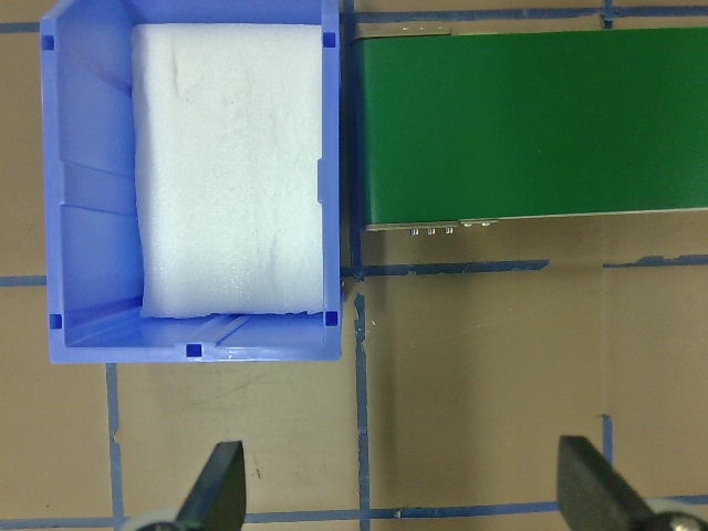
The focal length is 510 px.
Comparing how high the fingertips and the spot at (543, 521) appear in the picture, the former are higher.
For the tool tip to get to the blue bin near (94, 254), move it 21.6 centimeters to the left, 4.0 centimeters up and 23.7 centimeters forward.
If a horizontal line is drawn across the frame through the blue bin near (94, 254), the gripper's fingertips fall below it.
